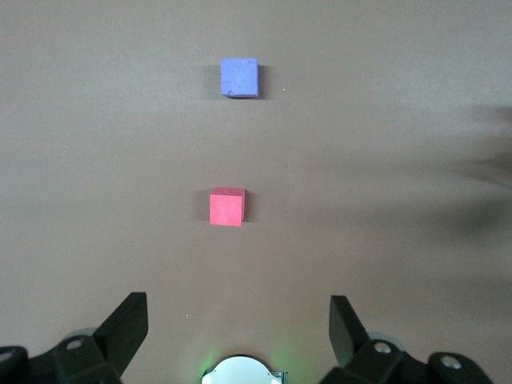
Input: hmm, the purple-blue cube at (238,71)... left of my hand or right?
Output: Going by the photo, left.
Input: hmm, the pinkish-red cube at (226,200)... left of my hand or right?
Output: Going by the photo, left.
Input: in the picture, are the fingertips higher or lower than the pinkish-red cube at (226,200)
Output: The fingertips are lower in the picture.
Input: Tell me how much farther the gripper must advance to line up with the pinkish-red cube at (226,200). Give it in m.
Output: Close to 0.410 meters.
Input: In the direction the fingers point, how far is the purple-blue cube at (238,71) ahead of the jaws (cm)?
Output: The purple-blue cube at (238,71) is 37.7 centimeters ahead.
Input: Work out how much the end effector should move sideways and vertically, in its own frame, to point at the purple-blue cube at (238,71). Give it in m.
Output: Go 0.024 meters to the left and 0.238 meters up.
